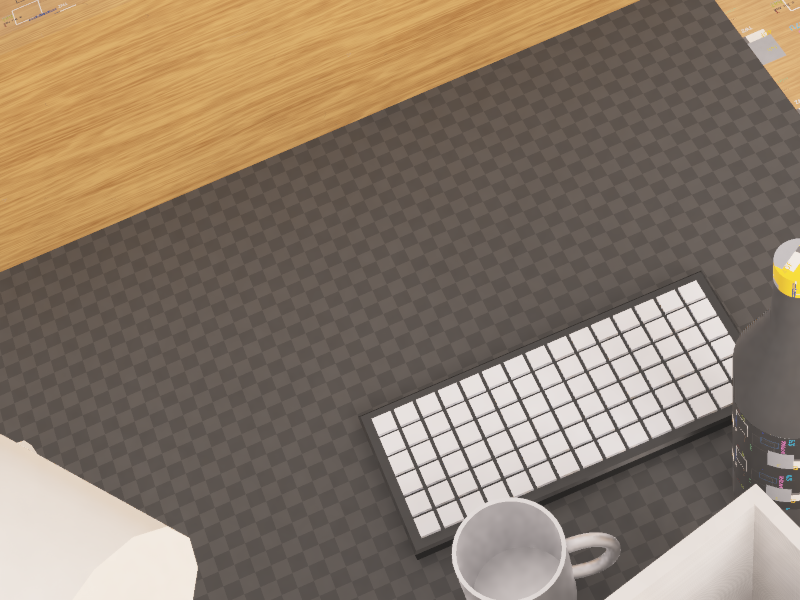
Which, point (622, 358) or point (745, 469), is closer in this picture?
point (745, 469)

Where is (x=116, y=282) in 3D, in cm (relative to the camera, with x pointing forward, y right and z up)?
(131.4, -25.2, 1.6)

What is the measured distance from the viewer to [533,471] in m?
1.121

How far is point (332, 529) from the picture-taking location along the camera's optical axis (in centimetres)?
114.5

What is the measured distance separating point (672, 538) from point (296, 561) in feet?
0.936

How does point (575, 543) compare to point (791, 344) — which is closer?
point (791, 344)

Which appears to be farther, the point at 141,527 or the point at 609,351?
the point at 609,351

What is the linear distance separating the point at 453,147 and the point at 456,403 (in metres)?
0.269

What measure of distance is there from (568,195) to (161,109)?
1.169 ft

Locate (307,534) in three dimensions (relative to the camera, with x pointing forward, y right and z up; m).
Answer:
(1.147, -0.072, -0.182)

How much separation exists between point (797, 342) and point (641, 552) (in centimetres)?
26.1

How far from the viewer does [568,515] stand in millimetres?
1115

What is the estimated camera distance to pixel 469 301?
4.048 feet

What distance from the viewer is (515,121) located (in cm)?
132.7

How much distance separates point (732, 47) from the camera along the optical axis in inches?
52.20

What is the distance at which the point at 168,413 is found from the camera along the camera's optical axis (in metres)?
1.230

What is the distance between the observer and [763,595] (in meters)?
1.015
